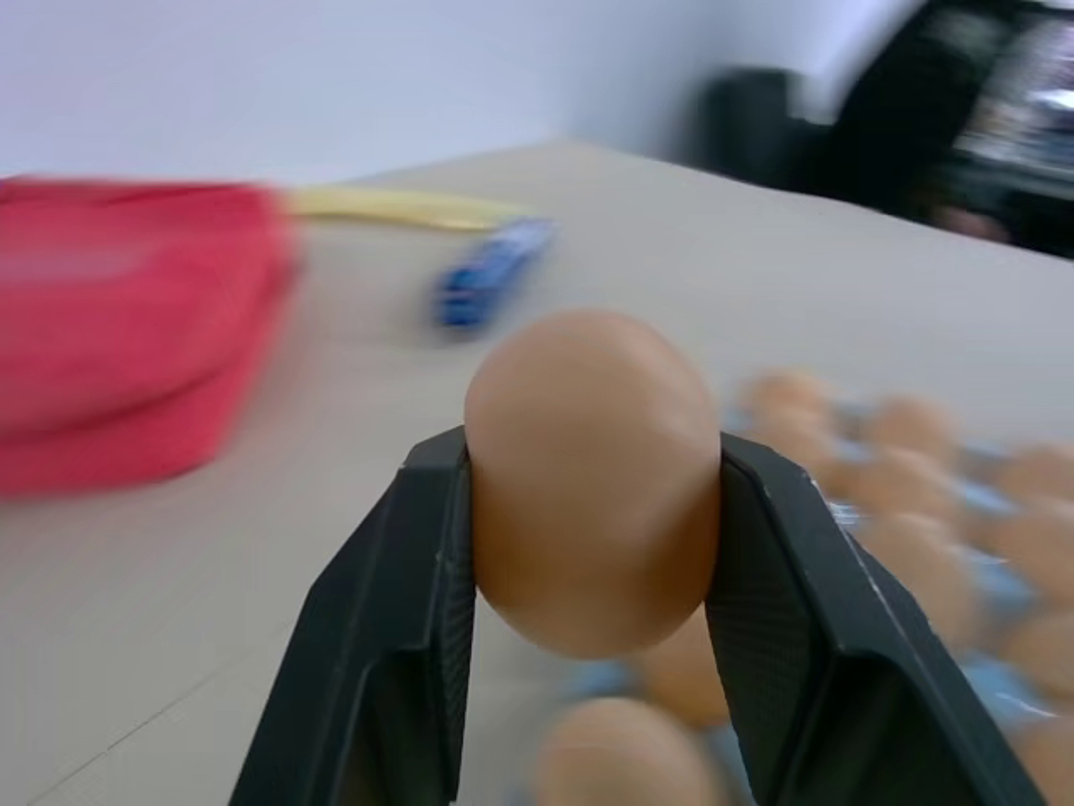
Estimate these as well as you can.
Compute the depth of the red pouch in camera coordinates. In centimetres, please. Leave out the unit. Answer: 30.6
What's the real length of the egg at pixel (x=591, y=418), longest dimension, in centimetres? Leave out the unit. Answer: 4.8
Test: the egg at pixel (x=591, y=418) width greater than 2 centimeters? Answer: Yes.
